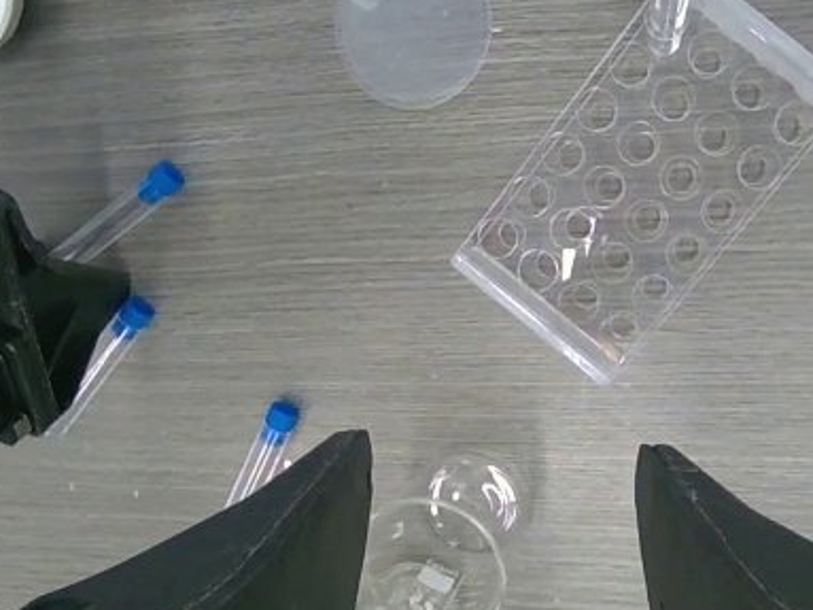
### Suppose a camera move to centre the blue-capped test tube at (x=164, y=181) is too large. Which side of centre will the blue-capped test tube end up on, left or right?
right

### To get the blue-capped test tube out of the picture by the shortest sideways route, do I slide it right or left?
left

